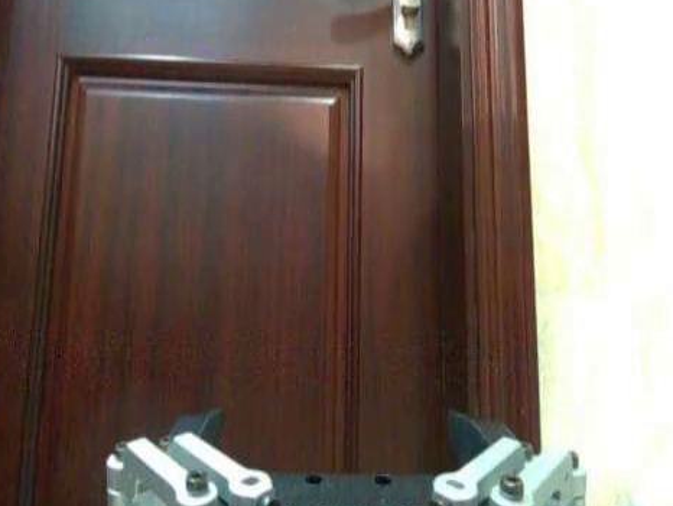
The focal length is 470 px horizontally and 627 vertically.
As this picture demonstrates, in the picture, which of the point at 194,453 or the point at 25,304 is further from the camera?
the point at 25,304

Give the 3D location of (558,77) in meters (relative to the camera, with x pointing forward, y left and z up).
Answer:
(0.609, -0.282, 0.167)

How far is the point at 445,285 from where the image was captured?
62.8cm

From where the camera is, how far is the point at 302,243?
0.65 meters

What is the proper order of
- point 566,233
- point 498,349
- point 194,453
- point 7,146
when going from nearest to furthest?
point 194,453 < point 498,349 < point 566,233 < point 7,146

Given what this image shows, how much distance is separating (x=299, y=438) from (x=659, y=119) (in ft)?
1.81

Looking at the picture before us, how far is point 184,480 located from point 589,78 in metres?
0.64

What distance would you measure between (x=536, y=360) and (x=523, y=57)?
27.5 centimetres

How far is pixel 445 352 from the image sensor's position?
2.023 ft

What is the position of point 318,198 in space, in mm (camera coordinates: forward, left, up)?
(661, 25, 57)

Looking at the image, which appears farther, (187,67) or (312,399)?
(187,67)

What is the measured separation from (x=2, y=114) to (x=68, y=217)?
5.84 inches

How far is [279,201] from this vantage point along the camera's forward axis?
65.6 centimetres

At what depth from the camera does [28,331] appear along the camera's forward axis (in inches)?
23.61

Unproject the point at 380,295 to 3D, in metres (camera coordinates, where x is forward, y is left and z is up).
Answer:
(0.647, -0.061, -0.044)

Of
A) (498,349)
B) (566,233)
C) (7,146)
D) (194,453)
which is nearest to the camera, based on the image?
(194,453)

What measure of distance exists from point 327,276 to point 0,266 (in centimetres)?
44.1

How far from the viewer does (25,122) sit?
0.64 m

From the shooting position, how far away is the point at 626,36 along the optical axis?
0.63m

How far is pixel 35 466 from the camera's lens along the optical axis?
579 mm

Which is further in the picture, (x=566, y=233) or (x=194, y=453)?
(x=566, y=233)

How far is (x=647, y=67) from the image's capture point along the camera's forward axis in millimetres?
622

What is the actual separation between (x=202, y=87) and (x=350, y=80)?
0.703 feet
